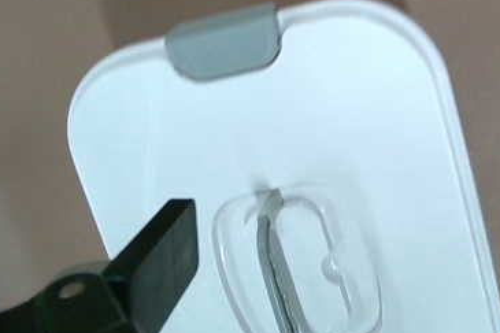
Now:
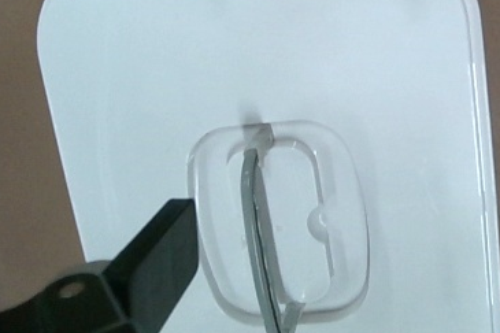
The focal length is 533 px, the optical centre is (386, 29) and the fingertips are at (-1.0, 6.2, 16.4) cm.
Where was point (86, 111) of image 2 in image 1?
[118, 197]
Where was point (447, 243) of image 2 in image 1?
[446, 273]
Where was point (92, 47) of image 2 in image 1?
[116, 141]
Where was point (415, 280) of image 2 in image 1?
[423, 307]
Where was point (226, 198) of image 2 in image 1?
[248, 254]
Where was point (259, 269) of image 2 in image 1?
[280, 311]
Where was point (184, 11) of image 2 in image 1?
[190, 103]
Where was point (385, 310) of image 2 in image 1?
out of view
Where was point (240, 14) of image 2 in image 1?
[238, 100]
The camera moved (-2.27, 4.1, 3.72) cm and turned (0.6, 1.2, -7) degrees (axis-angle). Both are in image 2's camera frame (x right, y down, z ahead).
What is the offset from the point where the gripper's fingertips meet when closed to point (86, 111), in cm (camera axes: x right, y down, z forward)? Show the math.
In image 1: (118, 197)
Lens distortion: small
Without the rotation = (118, 197) rotated by (-0.6, -1.2, 7) degrees = (84, 170)
Disparity in y = 170 − 111 = 59 px
Pixels from centre = 170 − 29 = 141 px
Depth = (focal length × move down − pixels from centre × move ahead) ÷ disparity = (533 × 4.1 − 141 × 3.72) ÷ 59 = (2185.3 − 524.52) ÷ 59 = 1660.78 ÷ 59 = 28.1 cm
Right of the camera ≈ -16.0 cm
Down from the camera ≈ 4.4 cm
From the fingertips = (right, down, depth) − fingertips = (-16.0, 4.4, 28.1) − (-1.0, 6.2, 16.4) = (-15.0, -1.8, 11.7) cm
Between the fingers? no
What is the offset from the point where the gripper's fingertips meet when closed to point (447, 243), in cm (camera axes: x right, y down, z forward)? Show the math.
In image 1: (446, 273)
Lens distortion: small
Without the rotation = (446, 273) rotated by (-0.6, -1.2, 7) degrees = (404, 284)
Disparity in x = 404 − 447 = -43 px
Pixels from centre = 404 − 386 = 18 px
Depth = (focal length × move right − pixels from centre × move ahead) ÷ disparity = (533 × (-2.27) − 18 × 3.72) ÷ (-43) = (-1209.91 − 66.96) ÷ (-43) = -1276.87 ÷ (-43) = 29.7 cm
Right of the camera = (x − centre x) × depth ÷ focal length = (447 − 386) × 29.7 ÷ 533 = 3.4 cm
Down from the camera = (y − centre y) × depth ÷ focal length = (243 − 29) × 29.7 ÷ 533 = 11.9 cm
From the fingertips = (right, down, depth) − fingertips = (3.4, 11.9, 29.7) − (-1.0, 6.2, 16.4) = (4.4, 5.7, 13.3) cm
Between the fingers? no
